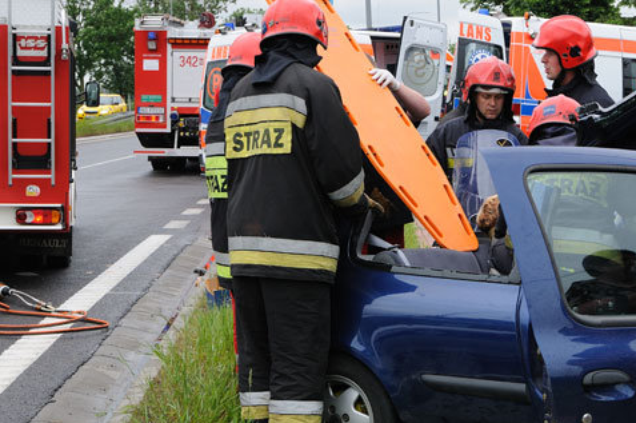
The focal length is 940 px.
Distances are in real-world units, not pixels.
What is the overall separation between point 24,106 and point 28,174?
0.57 metres

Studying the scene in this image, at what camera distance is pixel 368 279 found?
3633mm

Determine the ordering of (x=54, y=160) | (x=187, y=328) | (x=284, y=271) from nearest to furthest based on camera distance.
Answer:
1. (x=284, y=271)
2. (x=187, y=328)
3. (x=54, y=160)

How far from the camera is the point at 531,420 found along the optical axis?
318 centimetres

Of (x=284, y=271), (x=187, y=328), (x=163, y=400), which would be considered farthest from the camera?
(x=187, y=328)

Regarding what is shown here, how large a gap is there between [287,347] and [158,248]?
6.79 m

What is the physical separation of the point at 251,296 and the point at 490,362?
96 centimetres

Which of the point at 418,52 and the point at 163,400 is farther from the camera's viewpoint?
the point at 418,52

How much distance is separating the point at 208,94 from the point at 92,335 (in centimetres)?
885

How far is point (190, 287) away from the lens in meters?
8.20

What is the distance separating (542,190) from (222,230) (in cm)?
192

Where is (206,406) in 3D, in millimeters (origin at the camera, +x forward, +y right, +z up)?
(4240, -497, -866)

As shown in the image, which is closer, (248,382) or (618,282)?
(618,282)

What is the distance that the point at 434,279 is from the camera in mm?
3489

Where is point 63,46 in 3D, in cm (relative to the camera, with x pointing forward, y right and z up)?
(796, -212, 138)

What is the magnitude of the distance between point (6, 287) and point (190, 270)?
6.67 ft

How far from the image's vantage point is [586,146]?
353 centimetres

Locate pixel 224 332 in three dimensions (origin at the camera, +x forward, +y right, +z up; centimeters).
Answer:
(524, -51, -67)

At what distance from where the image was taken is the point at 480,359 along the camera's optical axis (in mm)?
3235

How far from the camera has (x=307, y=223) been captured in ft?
11.5

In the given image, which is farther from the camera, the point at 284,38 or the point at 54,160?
the point at 54,160

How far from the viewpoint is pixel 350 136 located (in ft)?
11.7

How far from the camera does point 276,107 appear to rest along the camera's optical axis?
352cm
